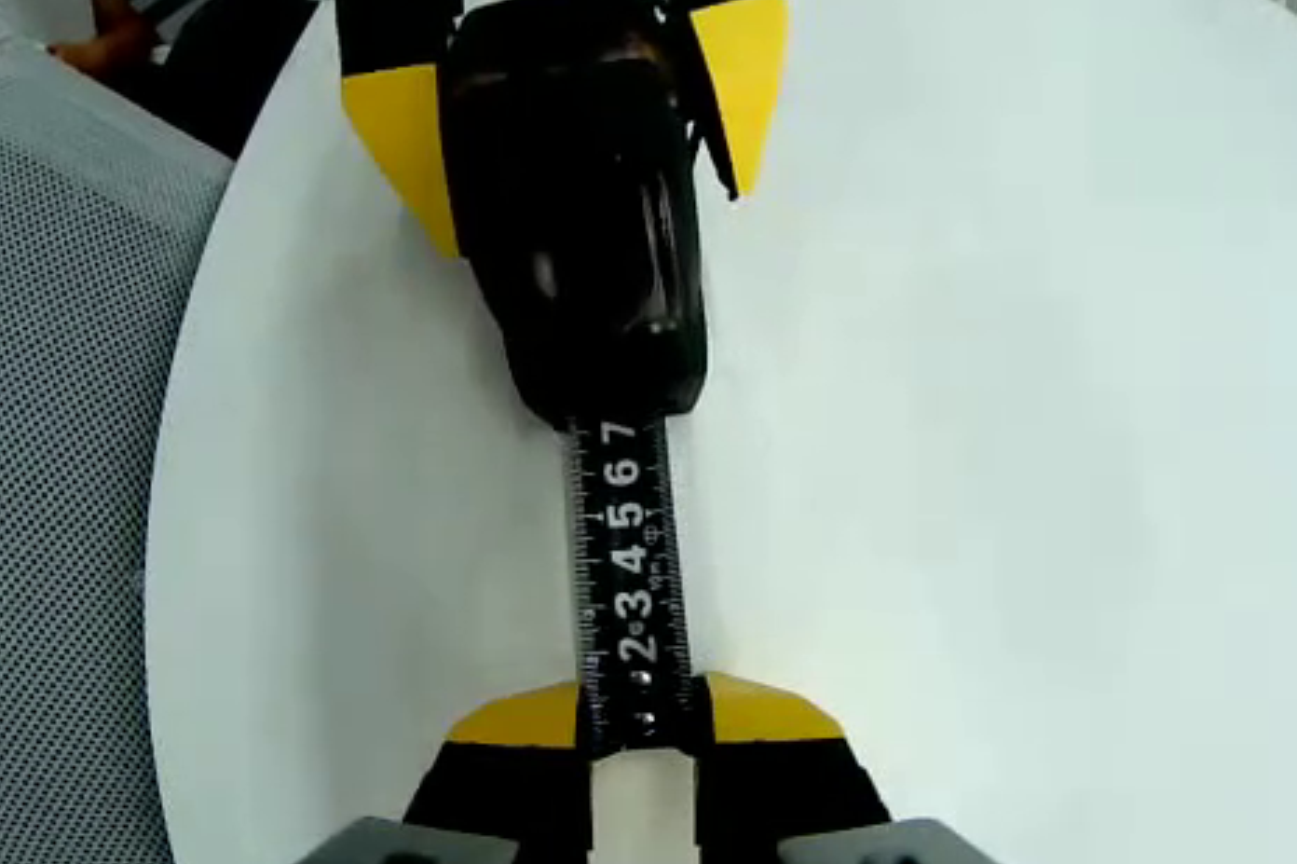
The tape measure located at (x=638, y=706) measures 2 centimetres across.
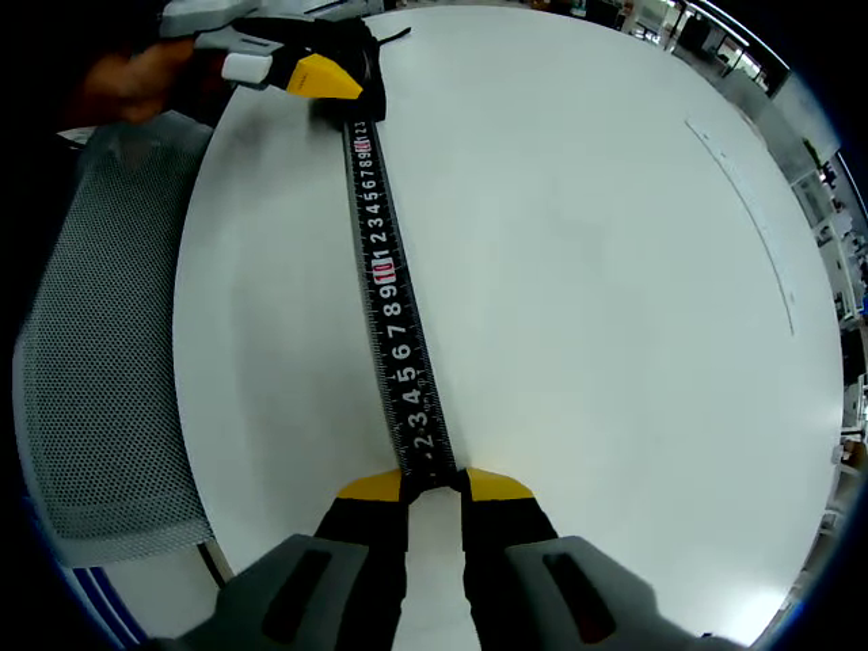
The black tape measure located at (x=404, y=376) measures 2 centimetres across.
